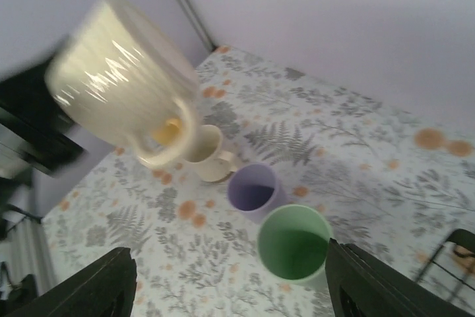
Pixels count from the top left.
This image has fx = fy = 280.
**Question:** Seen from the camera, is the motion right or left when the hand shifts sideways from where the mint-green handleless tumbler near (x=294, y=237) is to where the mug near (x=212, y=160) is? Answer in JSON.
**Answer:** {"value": "left"}

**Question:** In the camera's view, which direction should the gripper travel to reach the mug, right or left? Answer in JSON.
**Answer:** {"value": "left"}

